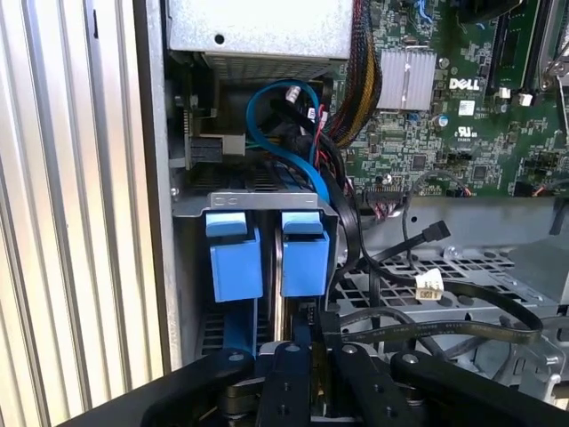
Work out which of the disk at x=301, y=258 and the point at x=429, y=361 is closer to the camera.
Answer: the point at x=429, y=361
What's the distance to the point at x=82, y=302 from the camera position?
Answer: 307mm
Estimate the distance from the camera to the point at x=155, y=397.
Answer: 87mm
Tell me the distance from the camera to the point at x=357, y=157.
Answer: 283mm
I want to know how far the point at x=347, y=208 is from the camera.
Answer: 190mm
